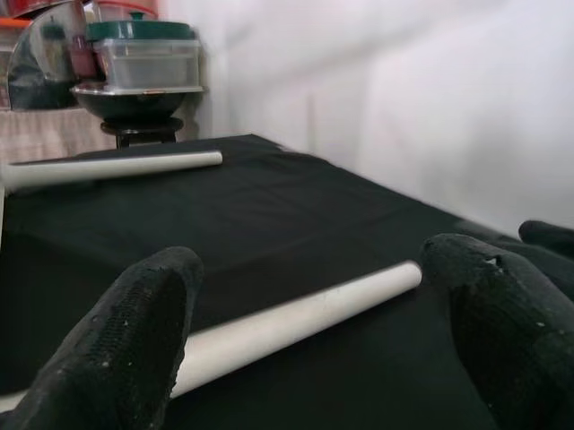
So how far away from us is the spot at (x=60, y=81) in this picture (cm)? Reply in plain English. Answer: The spot at (x=60, y=81) appears at a camera distance of 130.6 cm.
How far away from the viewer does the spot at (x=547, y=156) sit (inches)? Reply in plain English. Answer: Measured from the camera, the spot at (x=547, y=156) is 19.9 in away.
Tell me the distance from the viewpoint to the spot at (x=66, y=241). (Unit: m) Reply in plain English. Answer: In this image, the depth of the spot at (x=66, y=241) is roughly 0.485 m.
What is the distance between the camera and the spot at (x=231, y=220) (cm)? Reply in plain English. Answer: From where the picture was taken, the spot at (x=231, y=220) is about 56.2 cm away.
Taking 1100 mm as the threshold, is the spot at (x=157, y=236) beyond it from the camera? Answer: No
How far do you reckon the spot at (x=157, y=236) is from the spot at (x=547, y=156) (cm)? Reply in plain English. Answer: Measured point to point, the spot at (x=157, y=236) and the spot at (x=547, y=156) are 54.7 cm apart.
